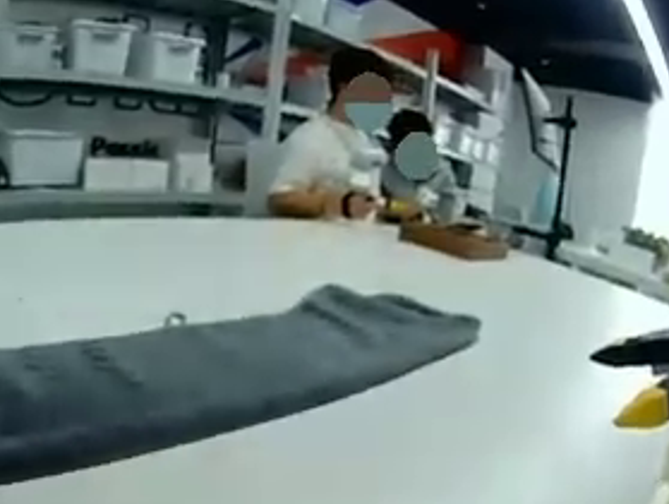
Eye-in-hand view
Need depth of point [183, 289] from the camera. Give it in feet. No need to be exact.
2
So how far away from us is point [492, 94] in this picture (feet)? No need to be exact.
16
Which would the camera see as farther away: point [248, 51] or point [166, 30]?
point [248, 51]
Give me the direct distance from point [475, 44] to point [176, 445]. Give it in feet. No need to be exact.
18
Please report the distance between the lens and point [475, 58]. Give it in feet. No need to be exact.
17
